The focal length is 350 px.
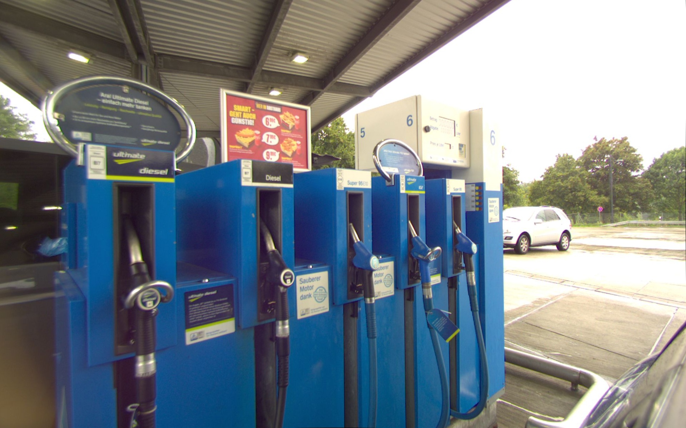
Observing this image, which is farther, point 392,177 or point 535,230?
point 535,230

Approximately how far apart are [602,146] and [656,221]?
458 inches

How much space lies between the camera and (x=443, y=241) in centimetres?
1746

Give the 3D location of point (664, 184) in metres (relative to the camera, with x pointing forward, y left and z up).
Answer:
(48.81, -44.83, 3.30)

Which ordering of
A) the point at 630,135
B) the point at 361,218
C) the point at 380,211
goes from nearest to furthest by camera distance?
the point at 380,211
the point at 361,218
the point at 630,135

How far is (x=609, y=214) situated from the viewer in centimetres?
5237

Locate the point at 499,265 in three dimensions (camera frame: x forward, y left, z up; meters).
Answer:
(9.76, -4.44, -1.47)

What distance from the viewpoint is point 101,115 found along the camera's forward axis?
1369 centimetres

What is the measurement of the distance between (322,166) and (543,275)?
842cm

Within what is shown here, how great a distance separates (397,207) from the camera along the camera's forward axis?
177 cm

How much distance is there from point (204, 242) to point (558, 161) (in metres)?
62.0

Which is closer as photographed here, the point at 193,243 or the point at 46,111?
the point at 193,243

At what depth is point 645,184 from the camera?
47.5m

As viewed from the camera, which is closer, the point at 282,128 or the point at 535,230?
the point at 282,128

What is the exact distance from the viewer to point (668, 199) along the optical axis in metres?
48.0

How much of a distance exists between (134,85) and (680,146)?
69.6 m

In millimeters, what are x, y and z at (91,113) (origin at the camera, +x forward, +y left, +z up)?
(13515, 9405, 3532)

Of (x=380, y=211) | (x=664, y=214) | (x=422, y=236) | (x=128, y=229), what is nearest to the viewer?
(x=128, y=229)

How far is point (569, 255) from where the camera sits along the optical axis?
12147 mm

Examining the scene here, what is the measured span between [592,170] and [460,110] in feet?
193

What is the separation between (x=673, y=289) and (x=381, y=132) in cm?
793

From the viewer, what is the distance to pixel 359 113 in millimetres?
2262

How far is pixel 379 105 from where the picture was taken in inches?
81.3
